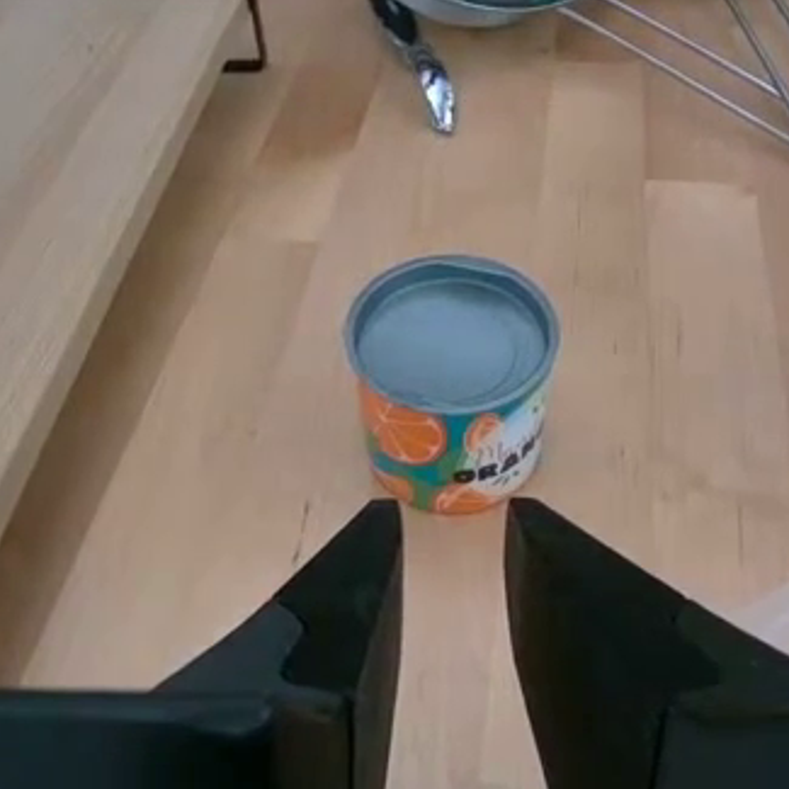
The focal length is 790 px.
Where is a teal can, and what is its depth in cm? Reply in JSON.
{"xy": [452, 321], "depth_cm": 24.9}
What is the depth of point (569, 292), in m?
0.325
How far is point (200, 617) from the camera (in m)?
0.248
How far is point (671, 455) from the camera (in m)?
0.273
